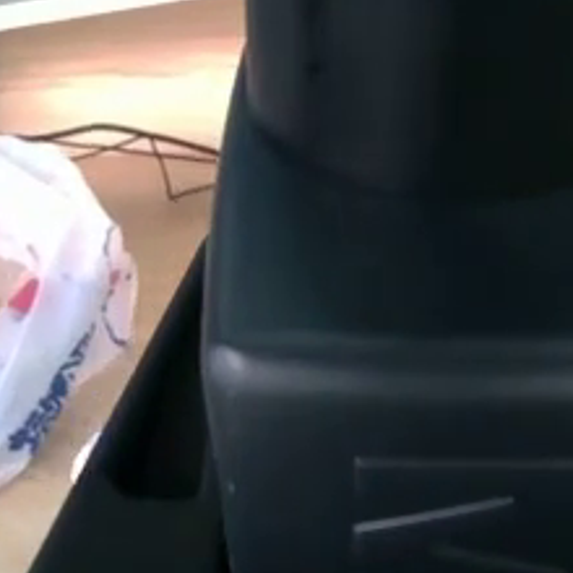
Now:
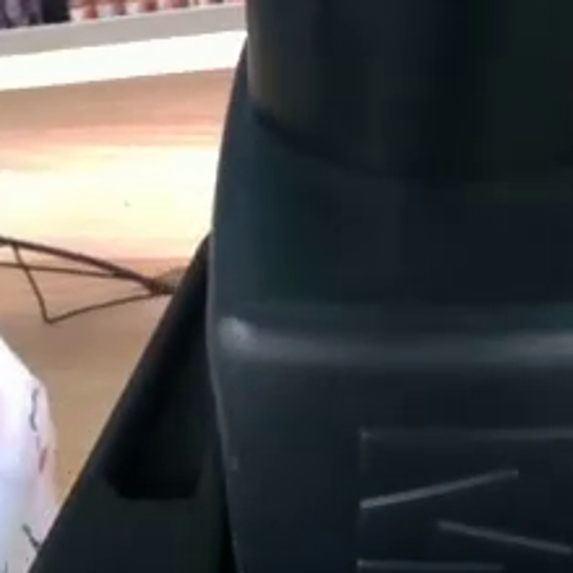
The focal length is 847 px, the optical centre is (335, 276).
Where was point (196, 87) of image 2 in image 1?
hidden
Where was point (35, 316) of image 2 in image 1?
[161, 193]
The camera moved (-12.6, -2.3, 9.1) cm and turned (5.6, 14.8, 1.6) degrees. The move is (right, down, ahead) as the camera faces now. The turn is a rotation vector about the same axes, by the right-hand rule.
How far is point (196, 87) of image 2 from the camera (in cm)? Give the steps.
Same point in image 1: hidden, so can't triangulate
Depth ≈ 58.1 cm
